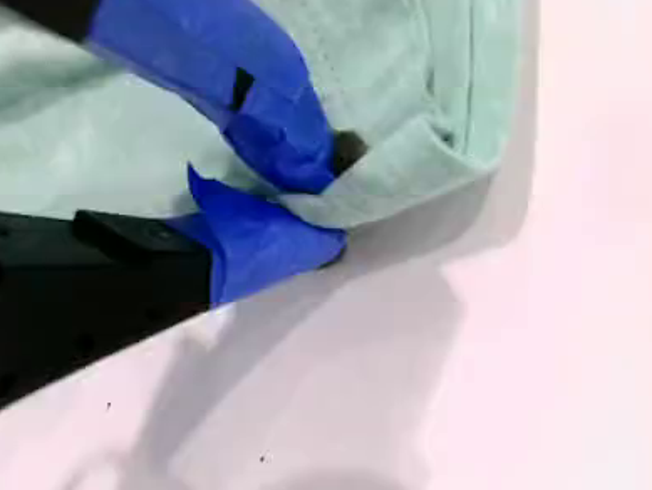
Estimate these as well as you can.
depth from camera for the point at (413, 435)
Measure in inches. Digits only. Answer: 5.4
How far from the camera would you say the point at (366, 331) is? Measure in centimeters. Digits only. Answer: 14.9
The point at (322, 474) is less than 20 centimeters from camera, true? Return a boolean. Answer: true
